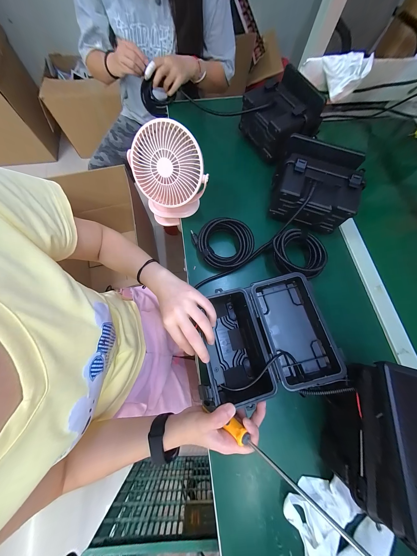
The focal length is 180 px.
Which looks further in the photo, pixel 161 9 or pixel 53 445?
pixel 161 9

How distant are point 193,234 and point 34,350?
0.34m

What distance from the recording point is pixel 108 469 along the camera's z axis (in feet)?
0.94

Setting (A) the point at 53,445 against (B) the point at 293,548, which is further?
(B) the point at 293,548

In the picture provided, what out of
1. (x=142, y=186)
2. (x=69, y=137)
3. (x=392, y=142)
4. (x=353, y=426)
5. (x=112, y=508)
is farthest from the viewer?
(x=69, y=137)

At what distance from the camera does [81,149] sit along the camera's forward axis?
54.73 inches

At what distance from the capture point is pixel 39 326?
175mm

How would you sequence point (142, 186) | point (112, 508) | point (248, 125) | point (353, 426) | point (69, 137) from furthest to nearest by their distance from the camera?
point (69, 137) > point (112, 508) > point (248, 125) > point (142, 186) > point (353, 426)

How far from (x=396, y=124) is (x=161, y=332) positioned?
110.6 cm

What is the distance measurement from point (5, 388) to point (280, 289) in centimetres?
37.1

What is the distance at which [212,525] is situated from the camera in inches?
21.18

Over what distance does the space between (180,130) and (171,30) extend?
1.754 feet

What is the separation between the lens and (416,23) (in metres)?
1.08

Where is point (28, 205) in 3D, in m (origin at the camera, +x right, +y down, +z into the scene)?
(-0.199, -0.081, 0.198)

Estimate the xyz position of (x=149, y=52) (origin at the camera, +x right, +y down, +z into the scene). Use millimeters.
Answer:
(-196, -750, 594)

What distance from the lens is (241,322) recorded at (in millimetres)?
373

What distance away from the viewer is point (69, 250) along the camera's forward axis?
0.26 m

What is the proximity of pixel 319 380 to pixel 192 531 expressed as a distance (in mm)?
667

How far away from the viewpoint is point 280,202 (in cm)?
39.9

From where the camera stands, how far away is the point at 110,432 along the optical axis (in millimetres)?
315

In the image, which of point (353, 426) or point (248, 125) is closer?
point (353, 426)

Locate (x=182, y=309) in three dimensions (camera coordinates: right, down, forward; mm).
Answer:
(-39, 48, 272)

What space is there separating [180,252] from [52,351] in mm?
1154
